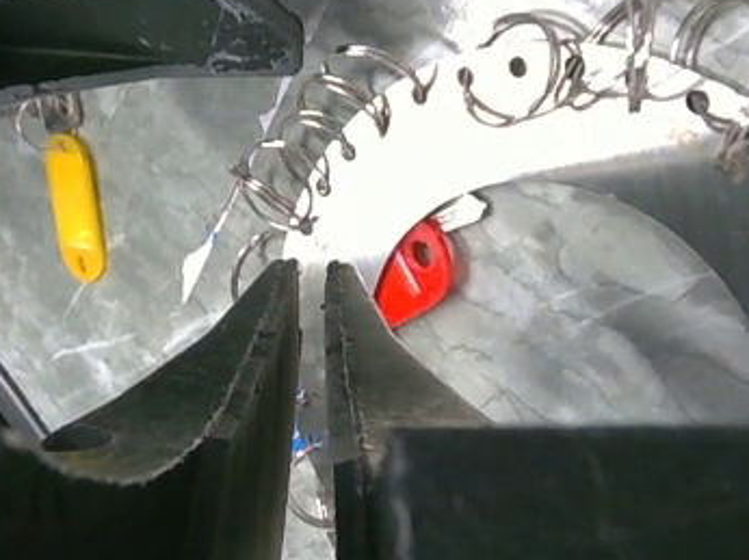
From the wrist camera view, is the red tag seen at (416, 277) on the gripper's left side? no
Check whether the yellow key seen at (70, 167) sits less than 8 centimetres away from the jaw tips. no
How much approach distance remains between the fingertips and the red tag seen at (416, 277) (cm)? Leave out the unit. 2.2
